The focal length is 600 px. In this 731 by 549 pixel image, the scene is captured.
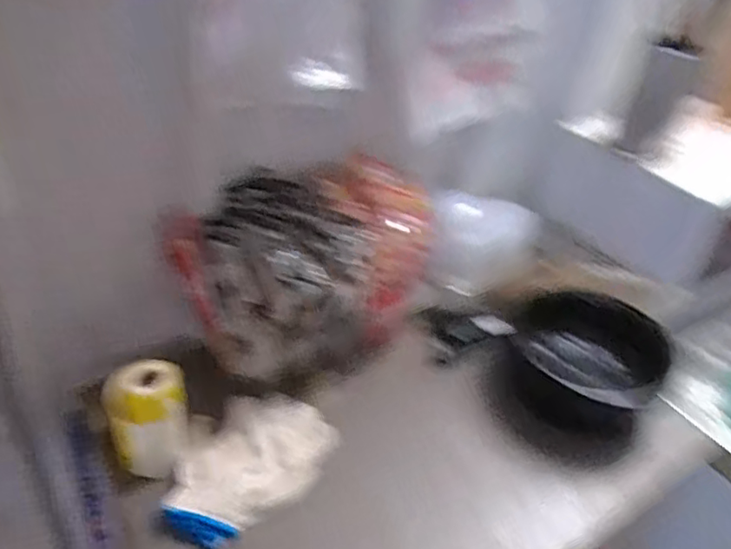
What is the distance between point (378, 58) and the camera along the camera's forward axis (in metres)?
0.76

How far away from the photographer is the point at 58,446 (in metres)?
0.87

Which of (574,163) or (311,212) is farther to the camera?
(574,163)

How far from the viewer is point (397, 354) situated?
0.88 meters

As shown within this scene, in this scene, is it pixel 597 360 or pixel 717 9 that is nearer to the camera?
pixel 597 360

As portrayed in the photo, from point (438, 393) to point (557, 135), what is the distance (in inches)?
18.41

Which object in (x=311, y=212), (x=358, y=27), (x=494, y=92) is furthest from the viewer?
(x=494, y=92)

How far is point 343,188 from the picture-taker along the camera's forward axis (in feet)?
2.66

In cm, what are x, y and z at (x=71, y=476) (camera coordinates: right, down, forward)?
(-44.2, 30.3, 89.9)

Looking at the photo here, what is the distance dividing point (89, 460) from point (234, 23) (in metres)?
0.66

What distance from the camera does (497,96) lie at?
0.88 m

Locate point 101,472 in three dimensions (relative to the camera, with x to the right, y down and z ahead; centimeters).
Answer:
(-40.5, 30.3, 91.7)

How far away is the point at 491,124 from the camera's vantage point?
3.028 ft

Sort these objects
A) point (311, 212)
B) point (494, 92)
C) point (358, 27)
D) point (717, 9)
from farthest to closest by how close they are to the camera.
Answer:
point (717, 9)
point (494, 92)
point (311, 212)
point (358, 27)

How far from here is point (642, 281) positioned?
37.11 inches

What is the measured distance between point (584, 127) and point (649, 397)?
0.45 metres

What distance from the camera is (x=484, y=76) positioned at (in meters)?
0.86

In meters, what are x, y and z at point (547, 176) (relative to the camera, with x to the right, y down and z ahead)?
(0.311, -0.167, 1.023)

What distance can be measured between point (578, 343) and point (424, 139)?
0.38 m

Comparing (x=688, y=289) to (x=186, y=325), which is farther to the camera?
(x=688, y=289)

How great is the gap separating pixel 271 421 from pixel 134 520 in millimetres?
185

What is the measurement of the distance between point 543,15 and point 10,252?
760mm

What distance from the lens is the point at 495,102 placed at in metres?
0.89
